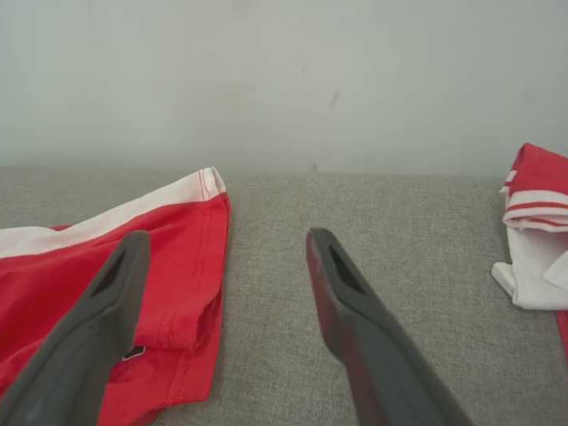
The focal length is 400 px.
Query: what depth is the spot at [359, 109] at
A rough figure will do.
Result: about 395 mm
Query: what is distance of the spot at [383, 229] to the camera
A rough figure will do.
Result: about 238 mm
Query: Which is farther from the spot the photo was taken from, the spot at [105, 353] or the spot at [25, 225]?
Result: the spot at [25, 225]
Query: Is the separation between the spot at [290, 195] and the camera under 400 mm? Answer yes or no.
Result: yes
Query: what is distance of the spot at [245, 139] to the camera
A rough figure will do.
Result: about 442 mm
Query: Could you tell me how far apart the spot at [25, 225] and the spot at [359, 109] really are? A rough figure will do.
Result: about 309 mm
Query: Give the depth of the spot at [324, 415] relative to the camera. A rough figure will do.
Result: about 162 mm
